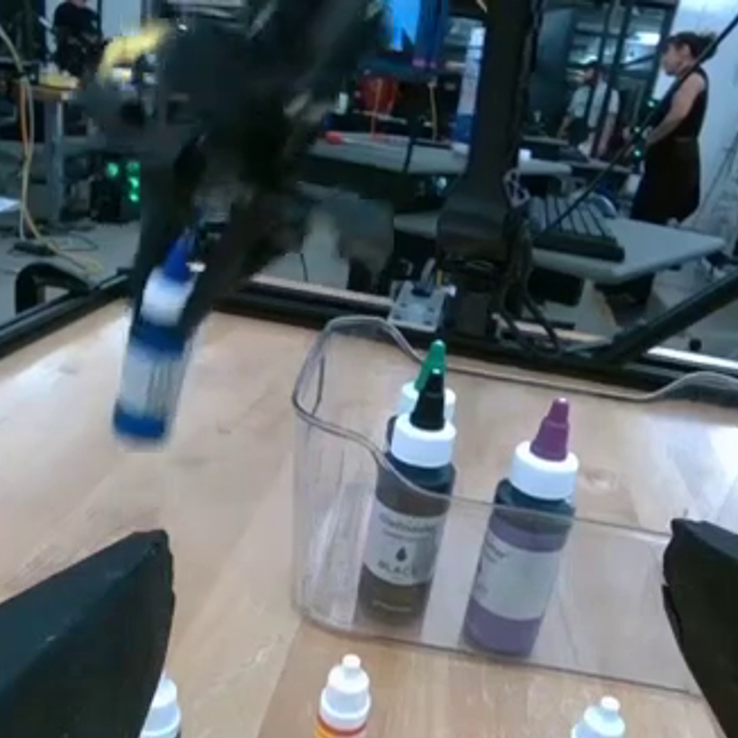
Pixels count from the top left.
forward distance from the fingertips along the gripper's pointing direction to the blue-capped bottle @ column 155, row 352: 10 in
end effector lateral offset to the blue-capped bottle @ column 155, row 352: left by 4 in
